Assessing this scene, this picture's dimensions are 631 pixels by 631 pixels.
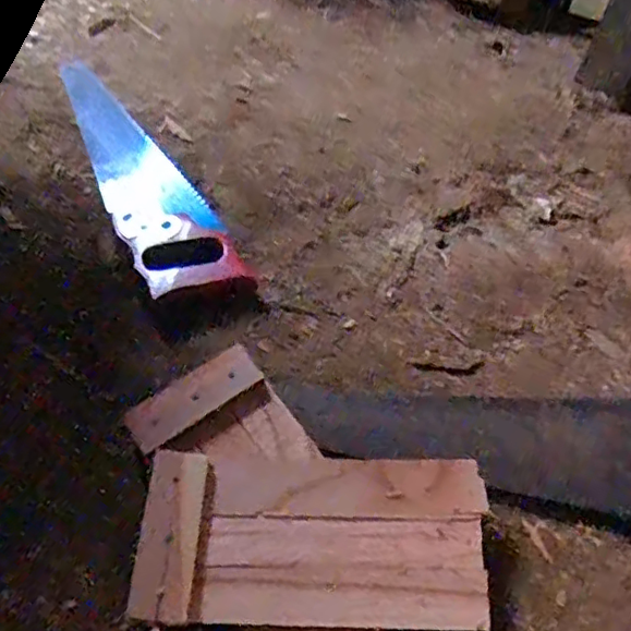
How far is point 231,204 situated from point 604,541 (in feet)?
1.346

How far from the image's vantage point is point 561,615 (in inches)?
15.39

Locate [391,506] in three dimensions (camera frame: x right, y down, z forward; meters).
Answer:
(0.048, 0.120, 0.408)

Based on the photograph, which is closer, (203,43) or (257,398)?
(257,398)

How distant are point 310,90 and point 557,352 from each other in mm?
416

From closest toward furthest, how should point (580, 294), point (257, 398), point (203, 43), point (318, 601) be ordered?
point (318, 601) < point (257, 398) < point (580, 294) < point (203, 43)

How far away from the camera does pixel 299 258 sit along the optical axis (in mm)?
568

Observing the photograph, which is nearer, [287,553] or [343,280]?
[287,553]

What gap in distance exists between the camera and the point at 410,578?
15.22 inches

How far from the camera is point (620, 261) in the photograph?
1.800 ft

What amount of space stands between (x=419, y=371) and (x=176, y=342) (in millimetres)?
187

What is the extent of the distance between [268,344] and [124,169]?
0.262 meters

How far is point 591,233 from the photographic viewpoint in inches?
22.19

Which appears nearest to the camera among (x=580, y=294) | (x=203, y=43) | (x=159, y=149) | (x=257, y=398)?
(x=257, y=398)

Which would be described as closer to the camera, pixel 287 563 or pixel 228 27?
pixel 287 563

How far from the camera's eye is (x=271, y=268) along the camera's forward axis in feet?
1.827

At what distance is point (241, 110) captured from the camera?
716 mm

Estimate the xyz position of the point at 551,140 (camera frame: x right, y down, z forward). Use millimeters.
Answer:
(231, -171, 633)

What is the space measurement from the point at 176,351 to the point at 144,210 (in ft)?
0.544

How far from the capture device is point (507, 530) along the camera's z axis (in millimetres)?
422

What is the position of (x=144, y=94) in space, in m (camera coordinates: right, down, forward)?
(-0.194, -0.251, 0.739)

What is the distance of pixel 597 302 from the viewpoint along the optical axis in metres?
0.530

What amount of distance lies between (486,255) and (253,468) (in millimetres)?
282
